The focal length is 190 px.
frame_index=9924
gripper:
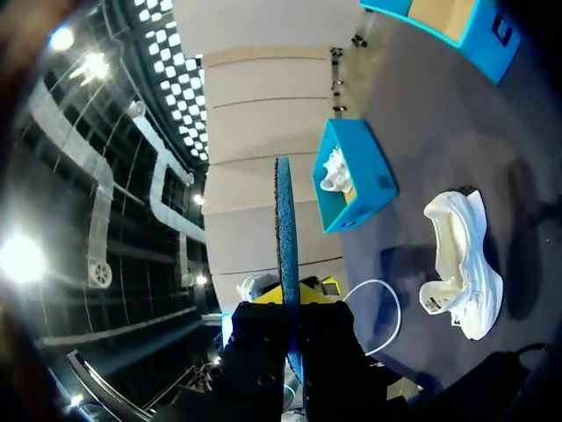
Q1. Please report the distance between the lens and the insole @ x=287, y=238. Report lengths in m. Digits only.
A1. 0.09

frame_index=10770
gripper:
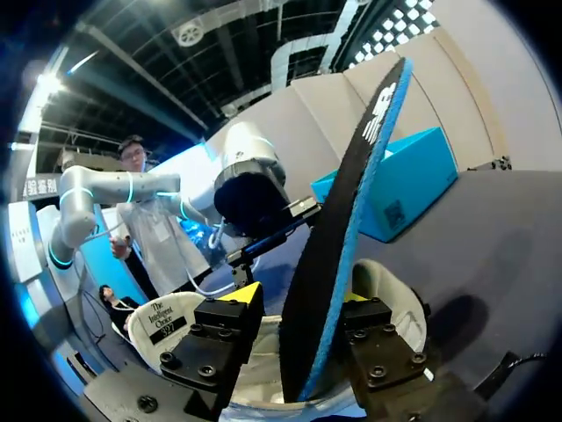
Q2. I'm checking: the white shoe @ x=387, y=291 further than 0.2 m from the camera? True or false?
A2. False

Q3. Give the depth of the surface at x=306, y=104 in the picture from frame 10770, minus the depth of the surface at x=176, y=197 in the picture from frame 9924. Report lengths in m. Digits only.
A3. -3.67

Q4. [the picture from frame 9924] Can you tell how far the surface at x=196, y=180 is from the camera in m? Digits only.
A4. 5.73

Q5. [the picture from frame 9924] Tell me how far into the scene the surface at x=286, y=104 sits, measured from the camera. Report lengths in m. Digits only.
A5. 2.15

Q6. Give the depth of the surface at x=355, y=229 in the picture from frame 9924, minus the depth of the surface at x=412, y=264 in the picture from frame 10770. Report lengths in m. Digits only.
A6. 0.57

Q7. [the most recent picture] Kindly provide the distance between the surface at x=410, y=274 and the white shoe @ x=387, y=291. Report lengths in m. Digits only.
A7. 0.16

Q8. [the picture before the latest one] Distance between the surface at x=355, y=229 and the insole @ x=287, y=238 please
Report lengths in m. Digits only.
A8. 0.76

